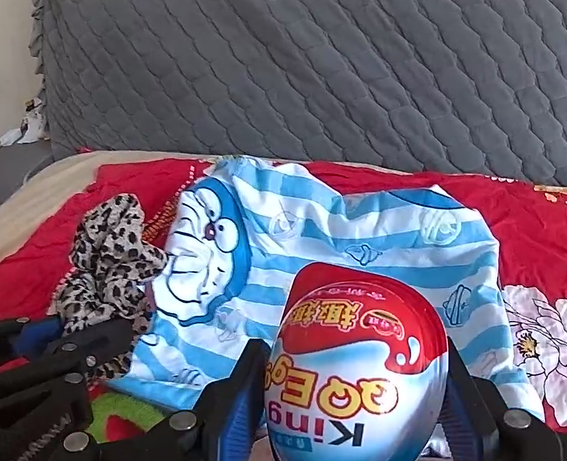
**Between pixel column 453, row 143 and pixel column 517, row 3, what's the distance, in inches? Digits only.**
10.2

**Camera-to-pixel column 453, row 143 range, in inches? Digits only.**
21.4

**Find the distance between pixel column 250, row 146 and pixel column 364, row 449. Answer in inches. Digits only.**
23.5

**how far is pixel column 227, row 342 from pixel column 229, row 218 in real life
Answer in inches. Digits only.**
5.0

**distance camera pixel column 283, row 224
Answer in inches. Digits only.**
14.7

